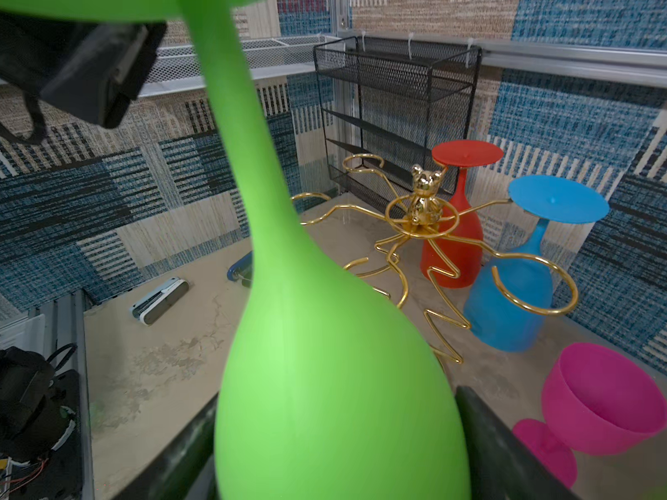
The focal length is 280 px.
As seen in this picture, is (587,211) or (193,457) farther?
(587,211)

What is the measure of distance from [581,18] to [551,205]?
1.054ft

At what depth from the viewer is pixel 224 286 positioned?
0.623 metres

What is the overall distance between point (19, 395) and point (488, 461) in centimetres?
50.7

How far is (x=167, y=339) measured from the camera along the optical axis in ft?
1.752

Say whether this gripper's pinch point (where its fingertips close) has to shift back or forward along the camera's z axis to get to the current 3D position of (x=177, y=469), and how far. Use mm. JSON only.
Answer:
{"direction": "back", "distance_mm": 29}

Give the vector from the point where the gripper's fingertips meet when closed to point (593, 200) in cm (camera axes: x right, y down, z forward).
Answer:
(22.0, -8.9, 13.6)

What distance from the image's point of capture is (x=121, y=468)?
388 millimetres

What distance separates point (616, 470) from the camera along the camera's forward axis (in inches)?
13.33

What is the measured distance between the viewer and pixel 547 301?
282 mm

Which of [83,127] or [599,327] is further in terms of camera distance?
[83,127]

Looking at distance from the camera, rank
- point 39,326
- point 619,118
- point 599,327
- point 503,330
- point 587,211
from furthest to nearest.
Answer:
1. point 39,326
2. point 599,327
3. point 619,118
4. point 503,330
5. point 587,211

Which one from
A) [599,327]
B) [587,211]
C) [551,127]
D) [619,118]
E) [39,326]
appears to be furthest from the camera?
[39,326]

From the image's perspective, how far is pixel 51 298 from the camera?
2.058 ft

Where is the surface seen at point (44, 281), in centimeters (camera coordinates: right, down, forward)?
(-59.4, 5.9, 60.6)

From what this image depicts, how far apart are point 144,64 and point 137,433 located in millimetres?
463

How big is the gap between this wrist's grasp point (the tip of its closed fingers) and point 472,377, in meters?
0.431

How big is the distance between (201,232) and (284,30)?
0.501m

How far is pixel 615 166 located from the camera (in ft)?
1.302

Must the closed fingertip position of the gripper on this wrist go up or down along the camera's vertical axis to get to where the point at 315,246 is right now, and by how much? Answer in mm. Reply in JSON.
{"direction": "up", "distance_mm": 50}

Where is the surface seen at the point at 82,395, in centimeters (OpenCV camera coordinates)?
(-39.9, 21.6, 46.7)

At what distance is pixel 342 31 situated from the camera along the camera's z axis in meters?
0.683

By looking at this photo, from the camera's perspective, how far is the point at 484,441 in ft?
0.237

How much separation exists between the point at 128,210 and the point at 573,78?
849 millimetres

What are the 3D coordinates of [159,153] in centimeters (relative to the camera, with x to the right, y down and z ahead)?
(-37.3, -19.4, 61.8)

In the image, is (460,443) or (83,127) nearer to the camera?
(460,443)

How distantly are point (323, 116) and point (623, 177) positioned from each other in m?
0.668
